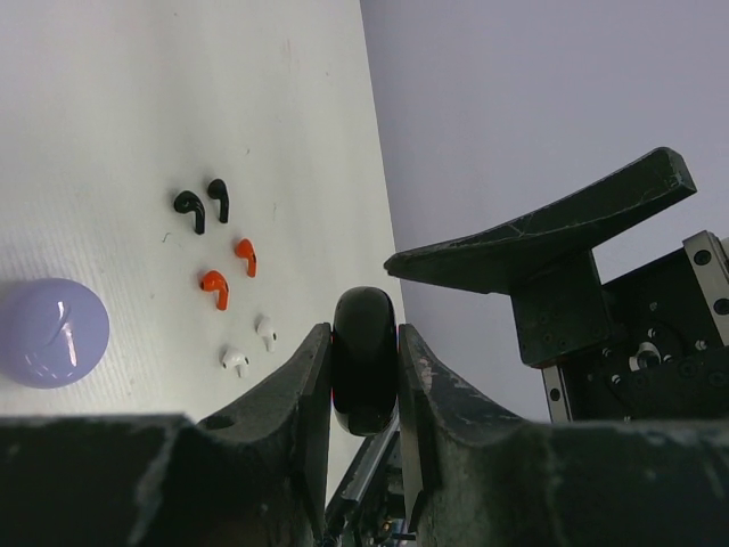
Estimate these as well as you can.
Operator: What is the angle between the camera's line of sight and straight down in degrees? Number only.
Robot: 70
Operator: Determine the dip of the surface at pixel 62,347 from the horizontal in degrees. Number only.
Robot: 2
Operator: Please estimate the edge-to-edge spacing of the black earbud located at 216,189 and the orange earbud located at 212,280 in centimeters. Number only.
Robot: 4.2
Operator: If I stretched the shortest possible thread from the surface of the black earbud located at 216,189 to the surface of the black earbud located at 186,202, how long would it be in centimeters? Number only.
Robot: 2.2
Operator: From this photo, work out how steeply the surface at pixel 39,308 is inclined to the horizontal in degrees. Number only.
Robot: 21
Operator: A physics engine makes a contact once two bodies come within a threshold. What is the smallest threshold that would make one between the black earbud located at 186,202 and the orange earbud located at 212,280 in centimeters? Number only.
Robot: 2.6
